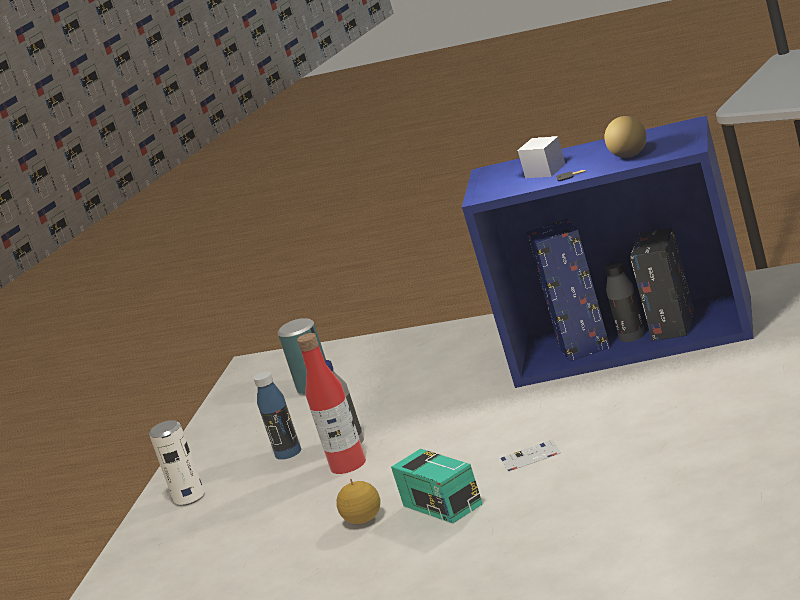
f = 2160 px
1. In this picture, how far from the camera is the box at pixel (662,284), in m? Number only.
3.49
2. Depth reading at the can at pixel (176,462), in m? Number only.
3.47
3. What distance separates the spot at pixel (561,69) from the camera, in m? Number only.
7.39
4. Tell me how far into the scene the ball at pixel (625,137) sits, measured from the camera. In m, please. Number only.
3.39
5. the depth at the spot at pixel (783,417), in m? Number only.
3.19
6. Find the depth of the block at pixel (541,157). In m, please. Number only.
3.45
